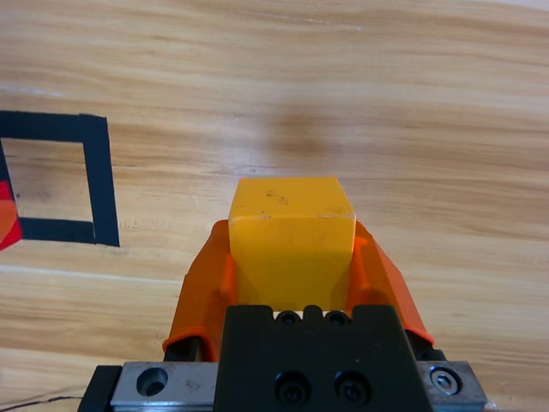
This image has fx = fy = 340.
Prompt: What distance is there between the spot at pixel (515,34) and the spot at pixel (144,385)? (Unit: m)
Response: 0.263 m.

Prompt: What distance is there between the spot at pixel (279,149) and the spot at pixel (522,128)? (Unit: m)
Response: 0.164 m.

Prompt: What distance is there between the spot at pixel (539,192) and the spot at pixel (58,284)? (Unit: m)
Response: 0.387 m.

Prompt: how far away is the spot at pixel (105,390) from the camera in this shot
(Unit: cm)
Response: 7.4 cm.

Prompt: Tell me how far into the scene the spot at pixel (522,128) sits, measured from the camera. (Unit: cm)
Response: 22.3 cm.

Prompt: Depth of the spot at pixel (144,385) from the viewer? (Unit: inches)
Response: 3.0 in.

